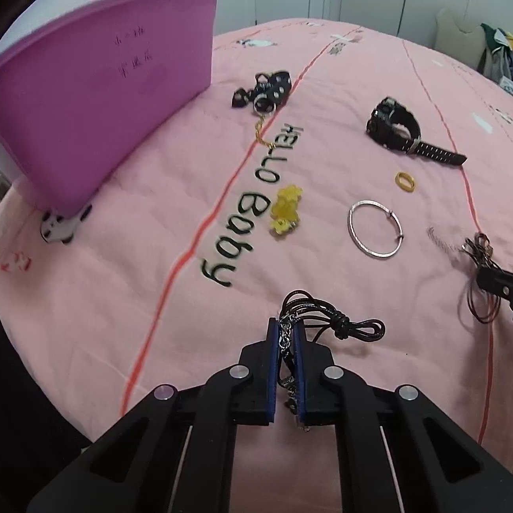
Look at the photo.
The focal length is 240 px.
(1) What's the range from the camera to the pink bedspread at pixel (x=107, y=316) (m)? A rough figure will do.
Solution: 0.13m
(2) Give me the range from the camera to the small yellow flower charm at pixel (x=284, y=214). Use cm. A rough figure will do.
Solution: 17cm
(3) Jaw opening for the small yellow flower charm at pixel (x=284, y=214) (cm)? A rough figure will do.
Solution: 2cm
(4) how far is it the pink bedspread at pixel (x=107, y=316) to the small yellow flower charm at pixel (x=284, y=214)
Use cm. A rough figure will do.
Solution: 15cm
